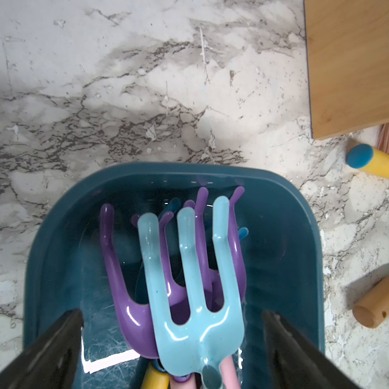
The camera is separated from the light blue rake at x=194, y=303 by 11.8 centimeters.
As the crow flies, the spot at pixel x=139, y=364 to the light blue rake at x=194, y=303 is 8.4 centimeters.
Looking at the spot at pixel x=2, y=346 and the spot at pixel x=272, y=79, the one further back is the spot at pixel x=272, y=79.
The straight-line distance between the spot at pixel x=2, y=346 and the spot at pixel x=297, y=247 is 20.3 centimeters.
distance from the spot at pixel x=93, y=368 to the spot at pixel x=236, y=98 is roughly 23.4 centimeters
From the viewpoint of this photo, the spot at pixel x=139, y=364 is 15.6 centimeters away.
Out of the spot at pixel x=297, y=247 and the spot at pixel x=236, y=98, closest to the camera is the spot at pixel x=297, y=247.
